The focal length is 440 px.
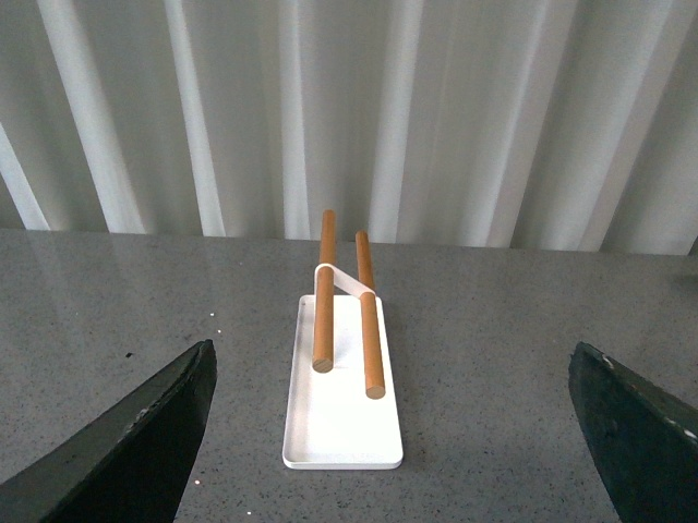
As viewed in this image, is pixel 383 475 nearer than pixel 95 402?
Yes

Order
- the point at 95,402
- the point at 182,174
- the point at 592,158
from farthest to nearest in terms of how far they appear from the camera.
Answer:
the point at 182,174 → the point at 592,158 → the point at 95,402

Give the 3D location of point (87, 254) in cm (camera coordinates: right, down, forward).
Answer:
(-40.4, -2.1, 66.9)

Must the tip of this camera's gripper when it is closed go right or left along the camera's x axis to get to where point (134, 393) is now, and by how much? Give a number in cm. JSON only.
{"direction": "left", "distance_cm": 4.8}

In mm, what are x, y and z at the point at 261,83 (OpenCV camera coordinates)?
(-127, -267, 626)

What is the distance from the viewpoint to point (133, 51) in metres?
0.60

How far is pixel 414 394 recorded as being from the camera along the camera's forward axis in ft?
1.49

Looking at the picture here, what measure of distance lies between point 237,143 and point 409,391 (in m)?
0.44

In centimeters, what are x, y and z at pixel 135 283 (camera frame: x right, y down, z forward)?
(-29.8, 2.2, 60.6)

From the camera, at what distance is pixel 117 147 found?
2.105 ft

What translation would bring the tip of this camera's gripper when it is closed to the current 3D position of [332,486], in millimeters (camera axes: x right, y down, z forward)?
(-23, 161, 260)

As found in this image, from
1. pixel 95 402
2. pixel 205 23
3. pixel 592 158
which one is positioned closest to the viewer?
pixel 95 402

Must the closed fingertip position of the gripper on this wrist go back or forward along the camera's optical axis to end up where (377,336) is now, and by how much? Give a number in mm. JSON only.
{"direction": "forward", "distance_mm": 265}

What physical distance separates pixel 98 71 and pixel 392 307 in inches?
20.01

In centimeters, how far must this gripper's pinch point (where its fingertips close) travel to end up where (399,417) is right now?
34.9

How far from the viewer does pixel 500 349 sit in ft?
1.71

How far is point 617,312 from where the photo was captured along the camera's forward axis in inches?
23.51

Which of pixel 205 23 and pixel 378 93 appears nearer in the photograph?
pixel 205 23

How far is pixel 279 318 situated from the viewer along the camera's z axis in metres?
0.55

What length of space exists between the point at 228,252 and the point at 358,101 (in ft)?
1.00

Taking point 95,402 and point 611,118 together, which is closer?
point 95,402

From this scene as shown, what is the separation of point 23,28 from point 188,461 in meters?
0.74

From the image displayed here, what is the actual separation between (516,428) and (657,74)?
507mm

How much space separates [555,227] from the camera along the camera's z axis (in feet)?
2.46

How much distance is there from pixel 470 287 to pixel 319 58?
37.8 cm

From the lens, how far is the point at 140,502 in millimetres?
71

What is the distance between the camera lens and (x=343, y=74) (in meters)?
0.60
